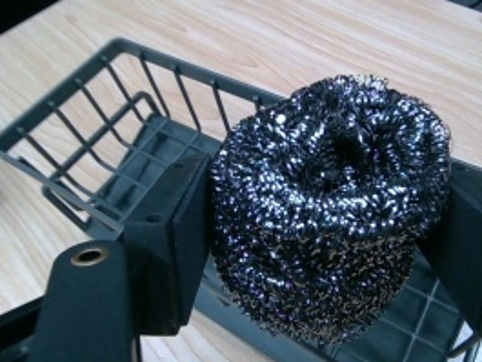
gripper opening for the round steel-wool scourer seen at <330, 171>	0.047 m
